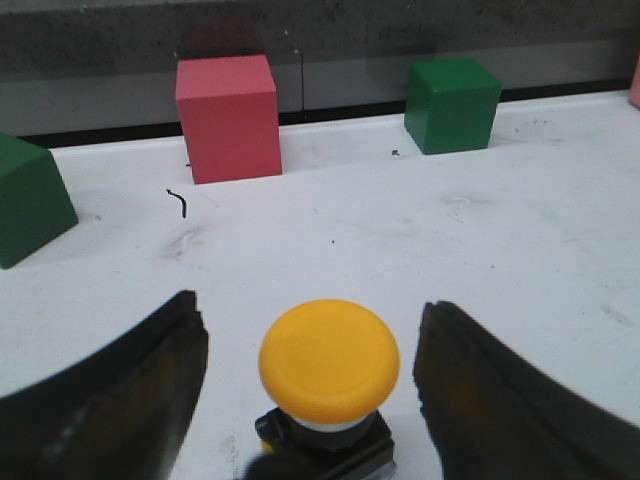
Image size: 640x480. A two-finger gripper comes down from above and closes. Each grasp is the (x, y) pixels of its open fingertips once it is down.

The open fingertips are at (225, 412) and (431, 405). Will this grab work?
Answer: Yes

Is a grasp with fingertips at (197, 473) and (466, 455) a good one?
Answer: Yes

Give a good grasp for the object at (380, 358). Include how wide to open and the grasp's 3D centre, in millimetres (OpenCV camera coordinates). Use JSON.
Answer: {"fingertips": [[230, 408], [428, 412]], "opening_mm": 60, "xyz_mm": [3, 58, 149]}

